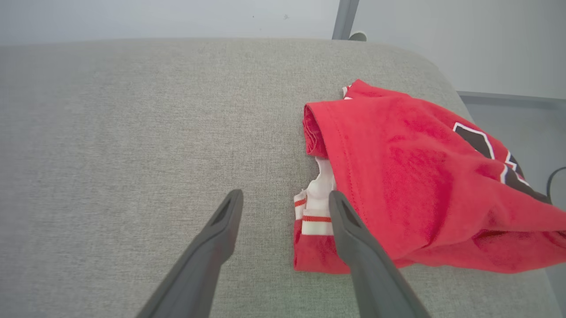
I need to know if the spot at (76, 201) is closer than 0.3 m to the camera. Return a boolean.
True
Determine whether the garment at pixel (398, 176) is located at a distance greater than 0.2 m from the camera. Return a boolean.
False
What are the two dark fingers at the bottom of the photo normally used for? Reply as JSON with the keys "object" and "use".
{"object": "gripper fingers", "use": "grasping and holding things"}
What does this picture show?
A crumpled red garment with white and black parts lies on a grey surface, with two dark gripper fingers reaching in from the bottom edge.
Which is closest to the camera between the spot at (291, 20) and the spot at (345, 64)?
The spot at (345, 64)
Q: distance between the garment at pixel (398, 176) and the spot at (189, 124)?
0.191 m
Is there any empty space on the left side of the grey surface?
Yes, the left side of the surface is clear.
